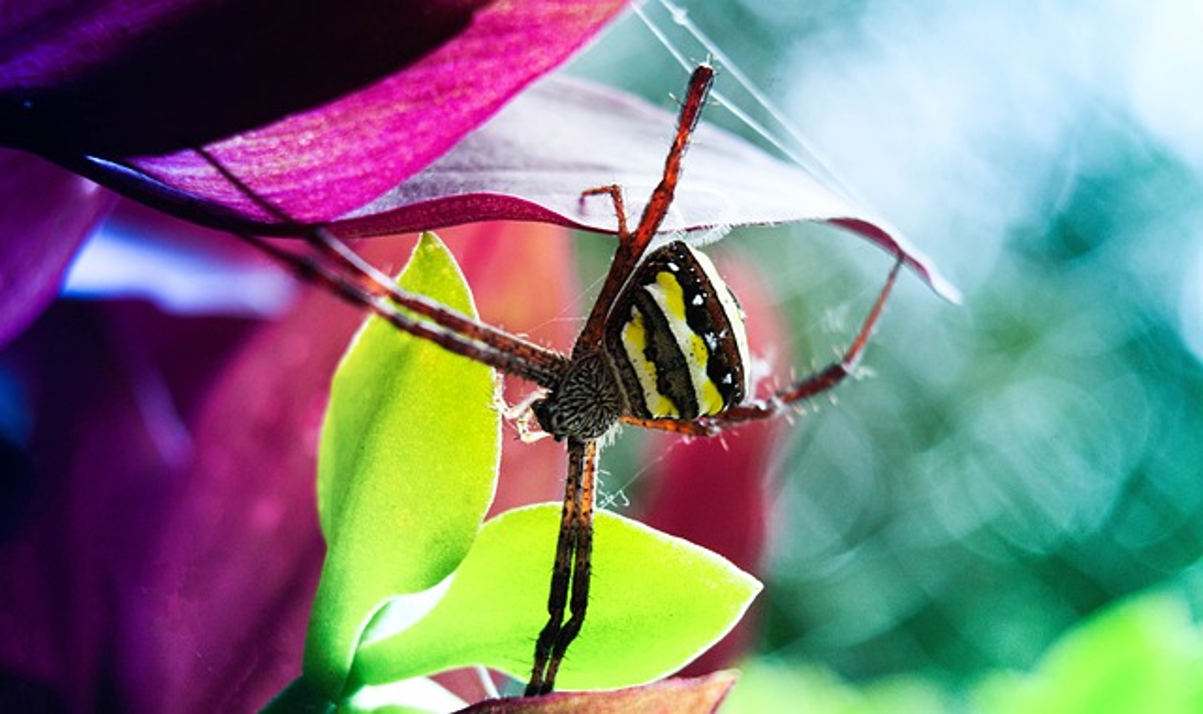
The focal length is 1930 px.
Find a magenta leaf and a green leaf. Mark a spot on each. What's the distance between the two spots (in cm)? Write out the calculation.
Magenta leaf: at (546, 175), depth ≈ 10.1 cm
Green leaf: at (399, 470), depth ≈ 10.6 cm
Offset across the image ≈ 1.8 cm
Depth offset = 10.6 − 10.1 = 0.5 cm
Total distance = √(offset across the image² + depth offset²) = √(1.8² + 0.5²) = 1.9 cm
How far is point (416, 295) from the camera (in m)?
0.104
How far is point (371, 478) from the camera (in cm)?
10.7
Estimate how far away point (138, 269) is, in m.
0.132
